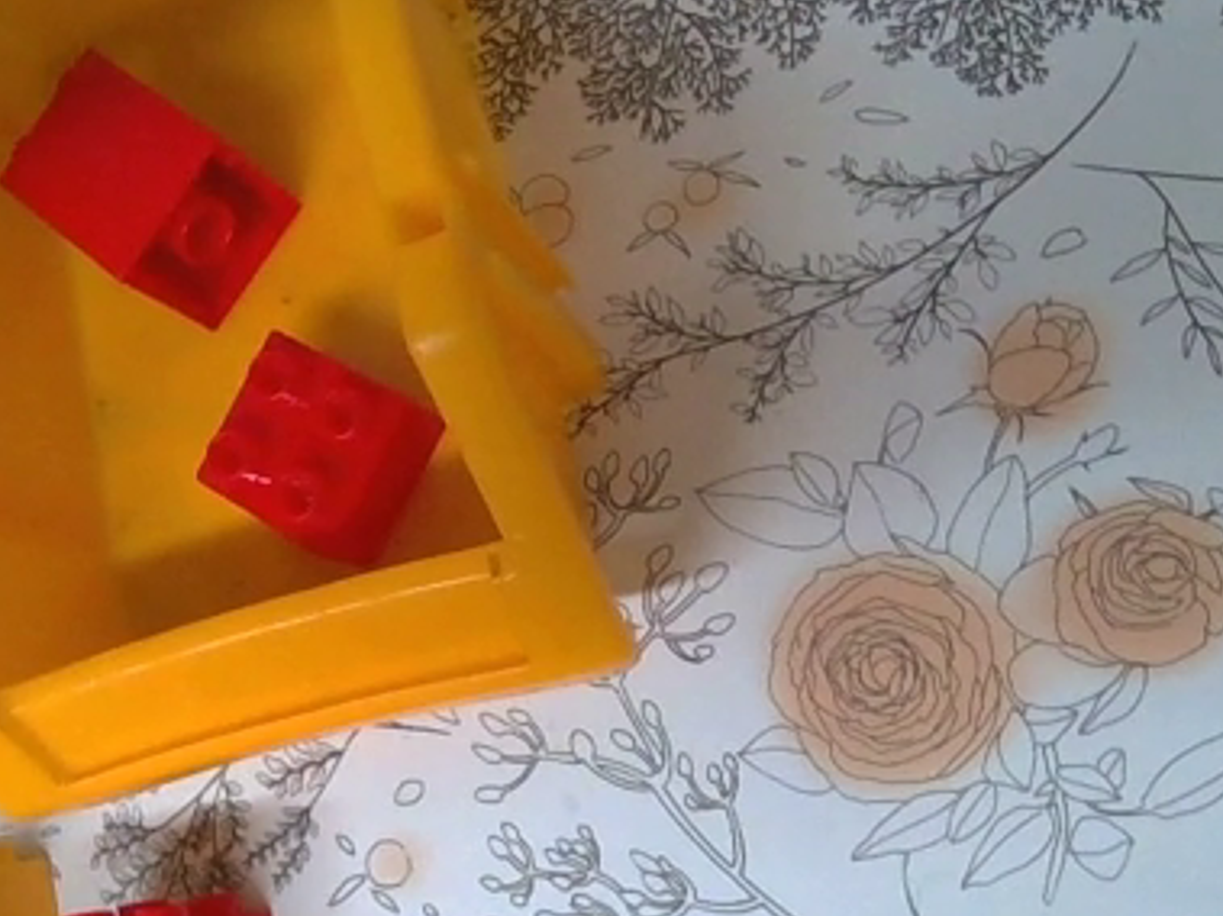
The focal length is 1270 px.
Tell me the width of the red lego at (324, 446) in the real world.
36 mm
